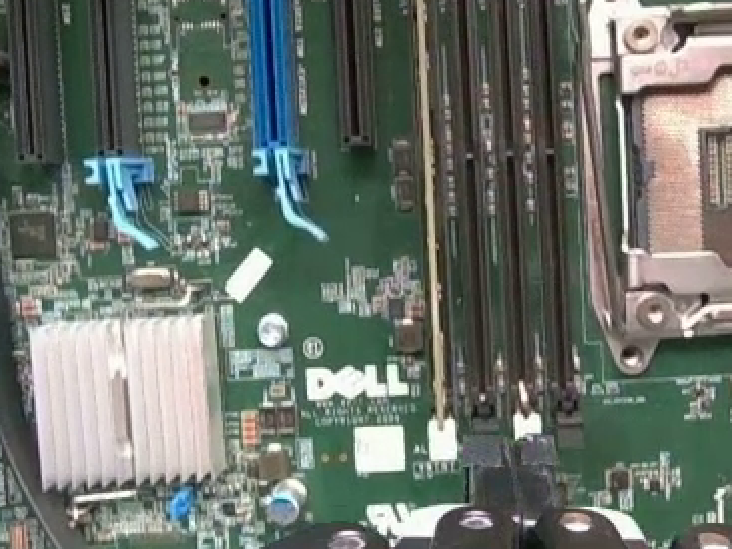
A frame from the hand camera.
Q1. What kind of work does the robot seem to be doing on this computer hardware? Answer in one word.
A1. Assembly

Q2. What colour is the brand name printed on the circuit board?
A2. The brand name is printed in white.

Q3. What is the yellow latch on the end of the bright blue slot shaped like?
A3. The latch is light blue, not yellow; it has a curved tail.

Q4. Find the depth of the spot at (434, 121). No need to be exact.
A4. I'd estimate 20 centimeters.

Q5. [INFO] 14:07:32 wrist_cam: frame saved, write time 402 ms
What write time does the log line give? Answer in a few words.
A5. 402 ms

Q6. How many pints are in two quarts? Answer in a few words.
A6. Four pints

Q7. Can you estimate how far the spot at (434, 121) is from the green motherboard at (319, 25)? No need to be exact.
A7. Around 4 centimeters, point to point.

